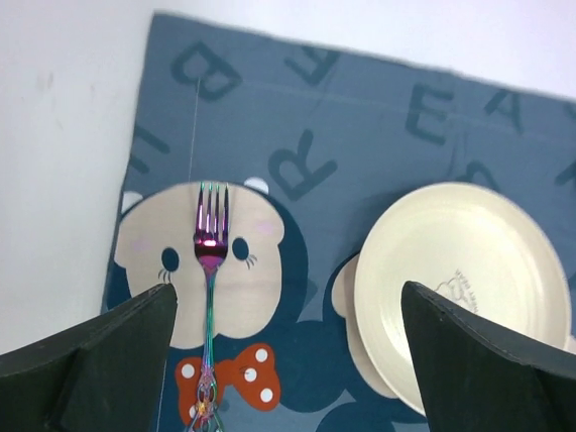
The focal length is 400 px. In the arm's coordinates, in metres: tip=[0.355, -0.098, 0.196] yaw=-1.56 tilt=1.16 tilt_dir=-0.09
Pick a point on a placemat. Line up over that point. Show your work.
Placemat: pixel (360, 121)
Spot straight below the gripper: (237, 326)
Gap right in the picture ≈ 0.106 m
Gap up in the picture ≈ 0.188 m
Picture right, in the arm's axes = (cos(yaw), sin(yaw)) = (cos(-1.56), sin(-1.56)) = (0.011, -1.000)
Picture up, in the arm's axes = (-sin(yaw), cos(yaw)) = (1.000, 0.011)
Move = gap right · picture right + gap up · picture up = 0.106 · (0.011, -1.000) + 0.188 · (1.000, 0.011) = (0.189, -0.104) m
Goal = tip + move = (0.355, -0.098) + (0.189, -0.104) = (0.544, -0.202) m
Distance to move = √(0.189² + (-0.104)²) = 0.216 m
Lined up before the move (within 0.02 m)? 0.216 ≥ 0.02, so no
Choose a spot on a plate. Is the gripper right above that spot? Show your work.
Plate: pixel (461, 292)
Spot straight below the gripper: (237, 326)
Gap right in the picture ≈ 0.200 m
Gap up in the picture ≈ 0.034 m
Picture right, in the arm's axes = (cos(yaw), sin(yaw)) = (cos(-1.56), sin(-1.56)) = (0.011, -1.000)
Picture up, in the arm's axes = (-sin(yaw), cos(yaw)) = (1.000, 0.011)
Move = gap right · picture right + gap up · picture up = 0.200 · (0.011, -1.000) + 0.034 · (1.000, 0.011) = (0.036, -0.200) m
Goal = tip + move = (0.355, -0.098) + (0.036, -0.200) = (0.391, -0.298) m
Distance to move = √(0.036² + (-0.200)²) = 0.203 m
Lined up (within 0.02 m)? 0.203 ≥ 0.02, so no
